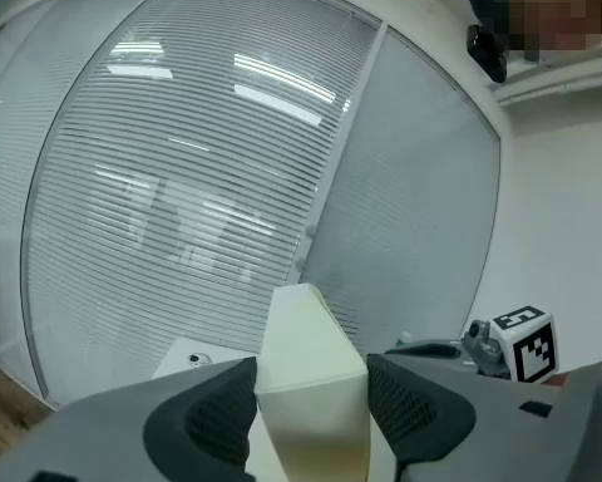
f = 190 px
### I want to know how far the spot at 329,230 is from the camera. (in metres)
0.619 m.

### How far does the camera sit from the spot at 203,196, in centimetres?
52.4 cm.

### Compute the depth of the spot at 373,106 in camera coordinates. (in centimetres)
65.2 cm.

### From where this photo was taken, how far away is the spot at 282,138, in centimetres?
57.5 cm.

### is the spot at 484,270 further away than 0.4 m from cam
Yes.

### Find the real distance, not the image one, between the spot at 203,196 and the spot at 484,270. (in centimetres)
148.0 cm.

